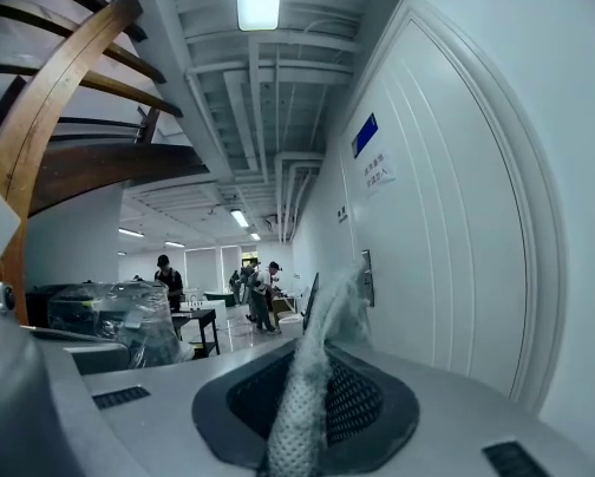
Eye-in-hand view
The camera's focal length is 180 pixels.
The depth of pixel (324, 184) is 73.4 inches.
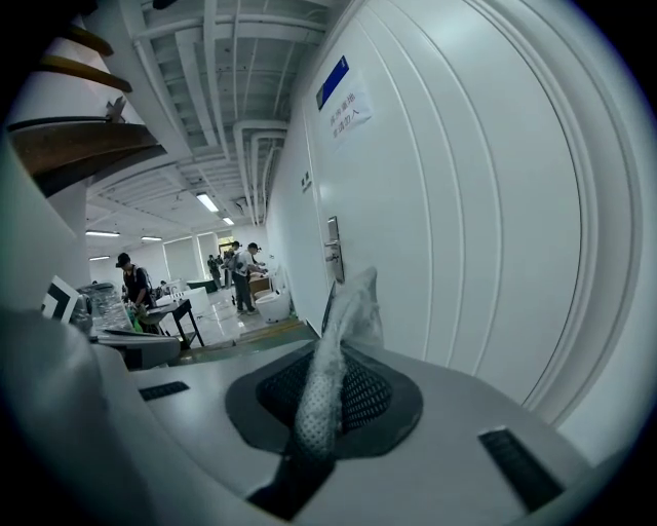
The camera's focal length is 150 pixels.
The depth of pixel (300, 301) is 81.7 inches.
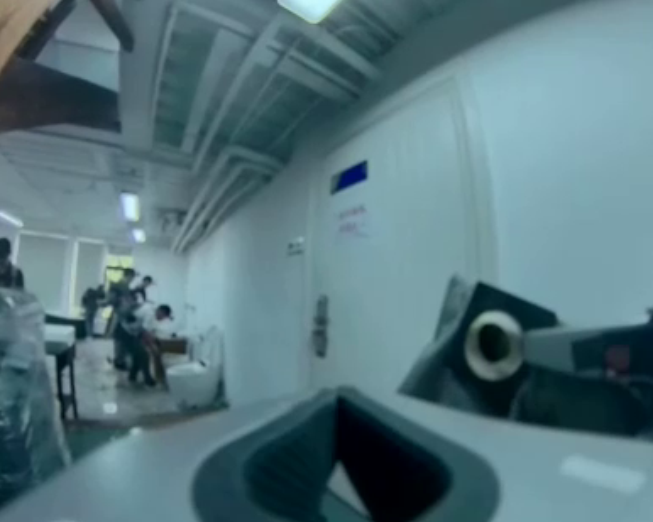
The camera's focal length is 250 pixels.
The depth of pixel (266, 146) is 81.5 inches.
